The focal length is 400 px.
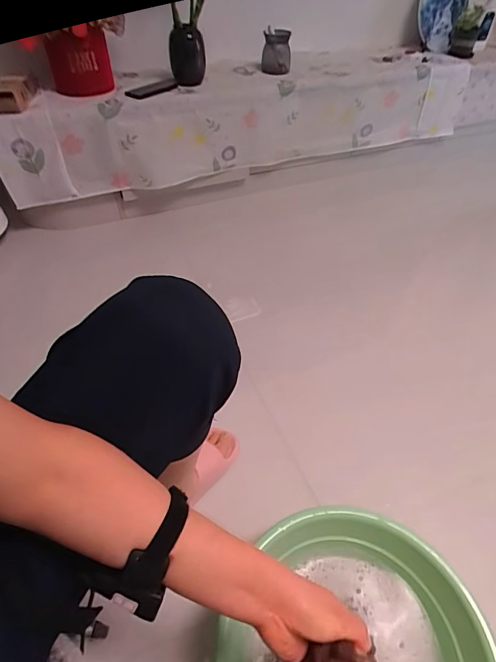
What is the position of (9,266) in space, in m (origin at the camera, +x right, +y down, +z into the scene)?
(-0.714, -0.193, 1.186)

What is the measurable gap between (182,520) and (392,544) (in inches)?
15.39

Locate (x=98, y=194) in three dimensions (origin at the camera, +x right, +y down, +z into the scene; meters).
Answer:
(-0.460, -0.419, 1.220)

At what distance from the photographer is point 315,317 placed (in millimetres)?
1927

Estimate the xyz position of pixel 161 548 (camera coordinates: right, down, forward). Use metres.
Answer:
(-0.075, 0.188, 0.342)

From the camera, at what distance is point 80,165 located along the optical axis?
1.149m

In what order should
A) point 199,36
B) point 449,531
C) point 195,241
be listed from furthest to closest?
point 195,241 > point 199,36 > point 449,531

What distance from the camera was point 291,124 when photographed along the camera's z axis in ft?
4.367

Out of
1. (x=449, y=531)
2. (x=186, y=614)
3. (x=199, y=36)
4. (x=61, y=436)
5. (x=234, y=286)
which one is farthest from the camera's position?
(x=234, y=286)

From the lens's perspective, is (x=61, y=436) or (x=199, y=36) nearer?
(x=61, y=436)

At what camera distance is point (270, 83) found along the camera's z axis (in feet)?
3.863

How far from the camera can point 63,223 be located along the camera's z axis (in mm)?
1243

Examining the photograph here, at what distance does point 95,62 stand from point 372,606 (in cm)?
134.6

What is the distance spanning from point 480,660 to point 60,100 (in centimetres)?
145.9

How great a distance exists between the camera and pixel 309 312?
1.908m

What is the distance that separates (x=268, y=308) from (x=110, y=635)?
1483 mm

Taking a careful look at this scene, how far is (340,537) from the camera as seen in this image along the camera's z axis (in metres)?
0.624

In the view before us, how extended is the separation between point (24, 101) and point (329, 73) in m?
0.908

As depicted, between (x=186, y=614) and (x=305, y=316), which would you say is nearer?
(x=186, y=614)

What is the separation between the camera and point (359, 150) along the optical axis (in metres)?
1.529

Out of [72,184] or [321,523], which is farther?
[72,184]

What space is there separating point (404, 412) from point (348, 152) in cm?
99.7

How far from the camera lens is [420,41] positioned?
6.017ft
